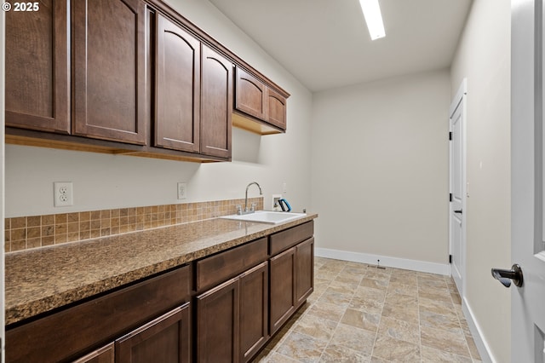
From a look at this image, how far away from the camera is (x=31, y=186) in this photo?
4.06ft

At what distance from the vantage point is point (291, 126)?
12.3 ft

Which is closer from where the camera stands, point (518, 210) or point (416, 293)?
point (518, 210)

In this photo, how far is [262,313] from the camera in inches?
70.6

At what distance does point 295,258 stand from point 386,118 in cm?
267

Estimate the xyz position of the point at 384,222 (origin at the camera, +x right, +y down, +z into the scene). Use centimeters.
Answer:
(164, 61, 387)

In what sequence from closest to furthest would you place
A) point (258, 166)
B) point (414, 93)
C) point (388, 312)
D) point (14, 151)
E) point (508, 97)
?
point (14, 151)
point (508, 97)
point (388, 312)
point (258, 166)
point (414, 93)

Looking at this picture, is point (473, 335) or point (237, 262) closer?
point (237, 262)

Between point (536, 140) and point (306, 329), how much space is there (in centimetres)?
205

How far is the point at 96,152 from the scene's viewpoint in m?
1.48

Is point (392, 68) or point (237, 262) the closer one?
point (237, 262)

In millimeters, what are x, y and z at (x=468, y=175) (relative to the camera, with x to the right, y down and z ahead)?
(1802, -51, 2424)

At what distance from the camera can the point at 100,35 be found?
1211mm

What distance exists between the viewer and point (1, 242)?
0.47 meters

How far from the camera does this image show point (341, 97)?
418cm

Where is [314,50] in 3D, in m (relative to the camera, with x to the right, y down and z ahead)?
(0.49, -1.53, 3.10)

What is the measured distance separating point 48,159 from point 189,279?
0.91 meters

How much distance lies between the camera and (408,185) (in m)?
3.72

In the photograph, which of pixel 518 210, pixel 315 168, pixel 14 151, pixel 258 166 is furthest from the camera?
pixel 315 168

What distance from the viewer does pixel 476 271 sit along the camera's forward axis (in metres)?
2.13

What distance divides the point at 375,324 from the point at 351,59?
9.60ft

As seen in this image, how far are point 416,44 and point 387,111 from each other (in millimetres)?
1036

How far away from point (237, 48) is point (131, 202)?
187cm
